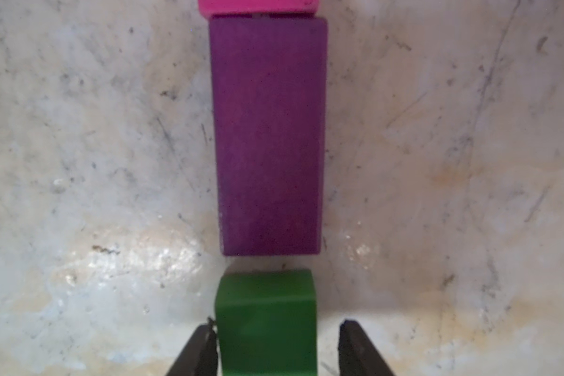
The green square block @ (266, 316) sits 9.3 cm from the camera.
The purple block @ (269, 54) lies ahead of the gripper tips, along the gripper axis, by 2.0 cm.
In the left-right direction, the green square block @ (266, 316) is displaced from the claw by 0.2 cm to the left.
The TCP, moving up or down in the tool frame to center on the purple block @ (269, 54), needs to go 7.7 cm up.
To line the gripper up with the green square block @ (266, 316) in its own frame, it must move 1.1 cm up.
